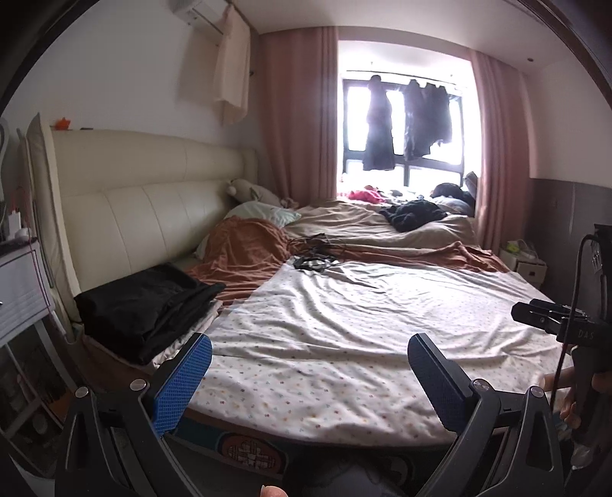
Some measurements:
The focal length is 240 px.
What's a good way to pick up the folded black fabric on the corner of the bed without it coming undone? Support it from underneath, keeping it level
What depth does the camera see the dotted white sheet at pixel x=363, y=324 at? Tell me briefly. Roughly 25.0in.
Quick one: depth of the folded black garment at pixel x=145, y=306? Tell me briefly. Close to 16.7in.
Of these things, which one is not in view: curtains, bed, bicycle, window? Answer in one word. Bicycle
please estimate depth for the point at x=342, y=94
Tell me briefly. Somewhere near 97.5in.
Who is nearer to the camera, the rust blanket at pixel x=244, y=252 or the cream headboard at pixel x=145, y=203? Tell me briefly. the cream headboard
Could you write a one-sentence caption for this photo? A gripper faces an unmade bed in a bright bedroom with dark clothes hanging at the window.
